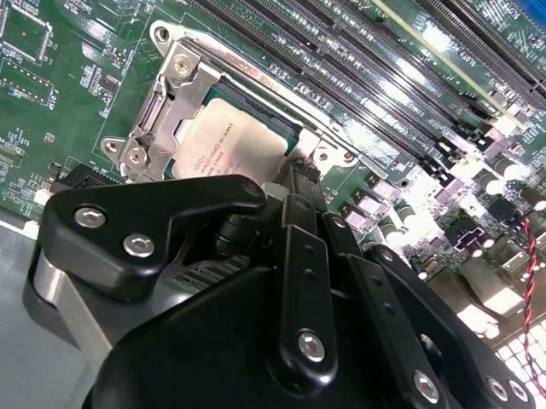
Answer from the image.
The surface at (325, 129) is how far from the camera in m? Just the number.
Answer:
0.148
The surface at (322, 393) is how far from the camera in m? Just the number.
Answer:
0.064
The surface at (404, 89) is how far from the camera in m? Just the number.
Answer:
0.140
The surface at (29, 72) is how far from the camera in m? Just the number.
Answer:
0.138
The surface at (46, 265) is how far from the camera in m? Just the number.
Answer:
0.073
